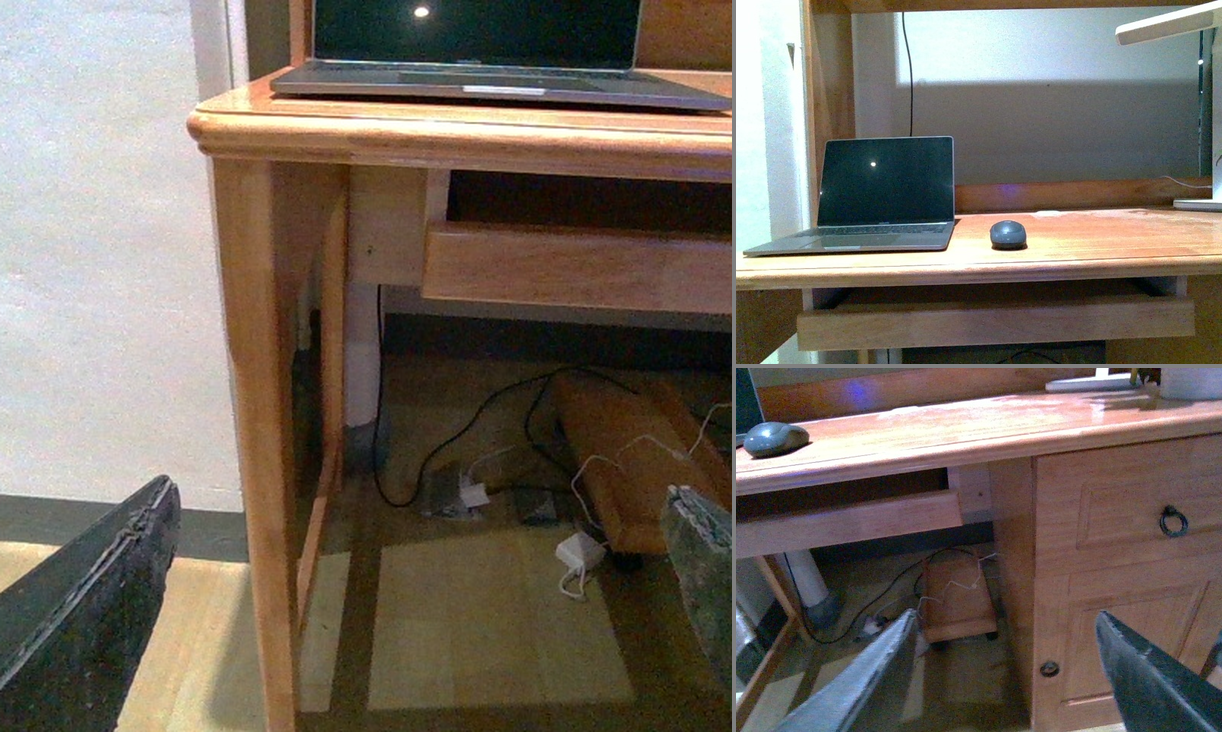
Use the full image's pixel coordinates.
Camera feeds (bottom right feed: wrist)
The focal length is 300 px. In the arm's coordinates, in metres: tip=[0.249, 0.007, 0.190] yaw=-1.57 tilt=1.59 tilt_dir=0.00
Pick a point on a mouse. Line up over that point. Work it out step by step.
Mouse: at (776, 438)
Going straight down, the gripper lands at: (1004, 634)
Offset right in the picture ~ -0.270 m
Offset up in the picture ~ 0.338 m
Picture right, in the arm's axes = (cos(yaw), sin(yaw)) = (cos(-1.57), sin(-1.57)) = (0.001, -1.000)
Picture up, in the arm's axes = (-sin(yaw), cos(yaw)) = (1.000, 0.001)
Move = offset right * picture right + offset up * picture up = -0.270 * (0.001, -1.000) + 0.338 * (1.000, 0.001) = (0.338, 0.270) m
New position = tip + move = (0.249, 0.007) + (0.338, 0.270) = (0.587, 0.277) m
Length of the move = sqrt(0.338**2 + 0.270**2) = 0.433 m
Lined up before the move (within 0.02 m)? 0.433 >= 0.02, so no
